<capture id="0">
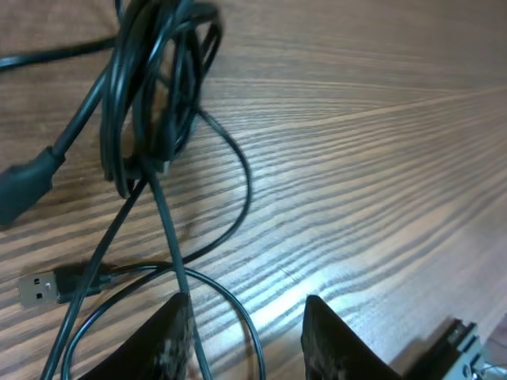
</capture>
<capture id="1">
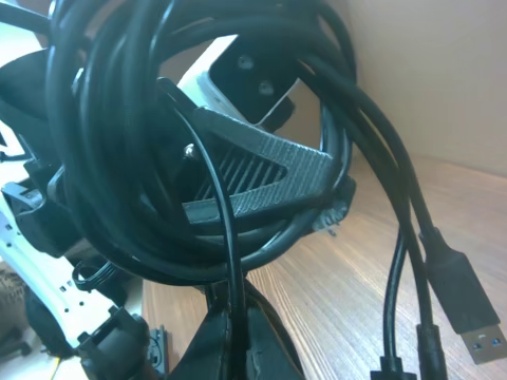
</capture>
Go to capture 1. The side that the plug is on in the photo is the right.
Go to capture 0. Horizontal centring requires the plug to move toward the right.
